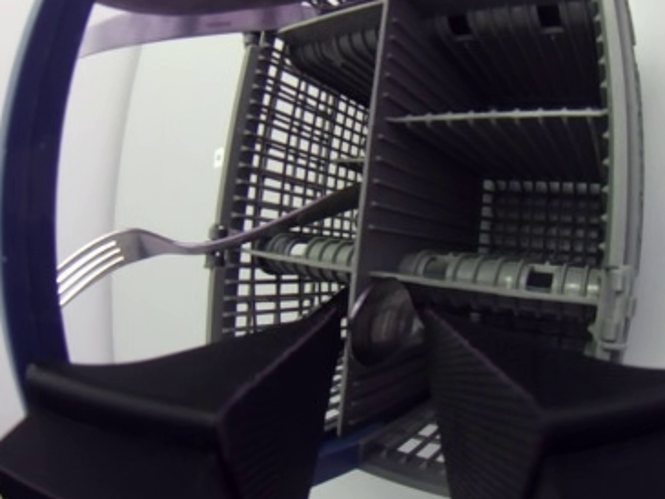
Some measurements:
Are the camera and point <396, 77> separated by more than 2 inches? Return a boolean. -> True
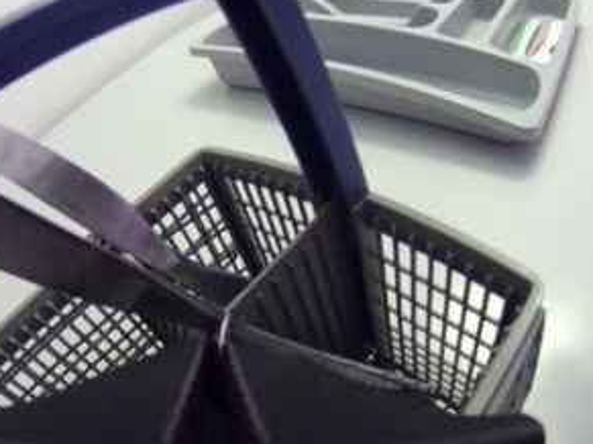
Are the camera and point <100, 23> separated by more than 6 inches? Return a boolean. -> False
